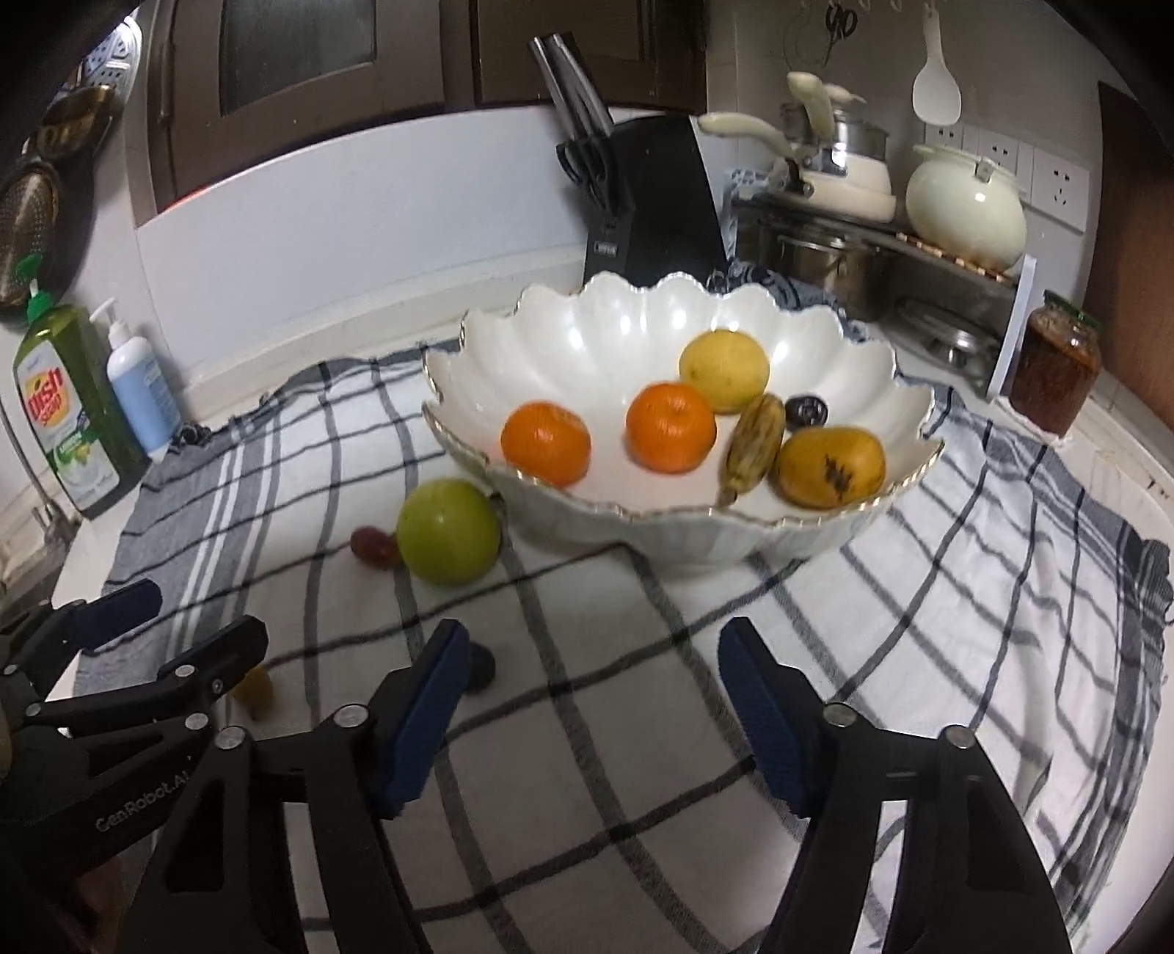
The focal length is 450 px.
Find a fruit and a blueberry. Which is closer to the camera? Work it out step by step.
Fruit: pixel (670, 419), depth ≈ 22.2 cm
Blueberry: pixel (805, 409), depth ≈ 25.6 cm
Depths: 22.2 < 25.6
Closer to the camera: fruit
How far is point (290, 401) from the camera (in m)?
0.35
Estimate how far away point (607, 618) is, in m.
0.19
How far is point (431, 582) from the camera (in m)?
0.19
